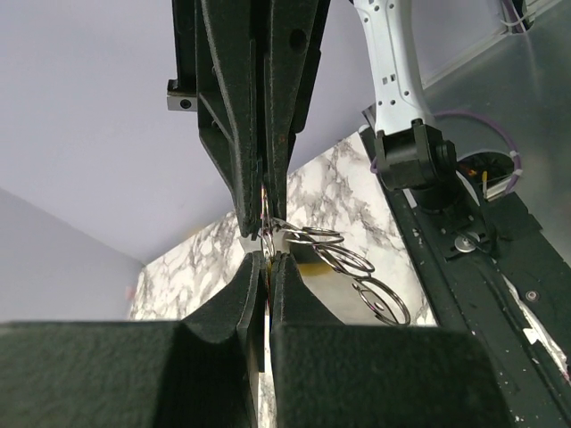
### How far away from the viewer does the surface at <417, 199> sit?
I'd estimate 0.499 meters.

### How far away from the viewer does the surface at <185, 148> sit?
I'd estimate 0.766 meters.

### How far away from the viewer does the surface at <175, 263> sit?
I'd estimate 0.891 meters.

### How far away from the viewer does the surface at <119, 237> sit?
I'd estimate 0.934 meters.

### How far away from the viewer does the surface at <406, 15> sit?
I'd estimate 0.419 meters.

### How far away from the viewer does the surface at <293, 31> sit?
I'd estimate 0.142 meters.

